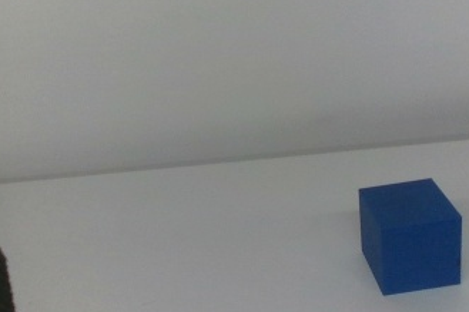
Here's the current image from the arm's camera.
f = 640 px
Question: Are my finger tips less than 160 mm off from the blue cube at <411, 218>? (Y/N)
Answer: N

